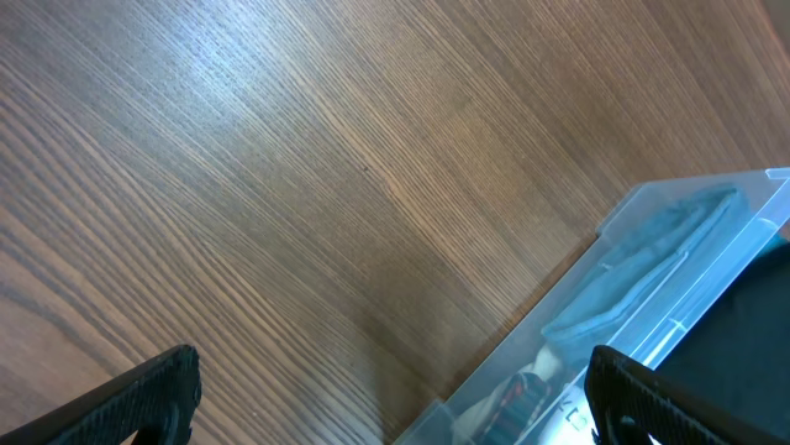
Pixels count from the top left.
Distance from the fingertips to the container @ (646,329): 7.7 inches.
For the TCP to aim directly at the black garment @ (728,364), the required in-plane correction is 8.6 inches right and 4.9 inches down.
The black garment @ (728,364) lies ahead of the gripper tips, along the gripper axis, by 4.8 inches.
